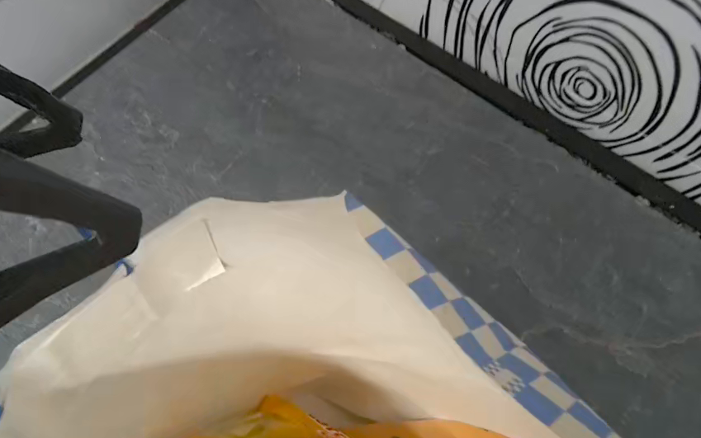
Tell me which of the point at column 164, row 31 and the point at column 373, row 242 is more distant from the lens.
the point at column 164, row 31
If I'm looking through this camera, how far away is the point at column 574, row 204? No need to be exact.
~21 inches
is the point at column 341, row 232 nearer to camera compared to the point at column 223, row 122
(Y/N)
Y
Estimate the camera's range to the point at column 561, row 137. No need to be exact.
~22 inches
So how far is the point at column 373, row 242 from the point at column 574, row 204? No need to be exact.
~13 inches
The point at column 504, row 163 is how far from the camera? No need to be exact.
~21 inches
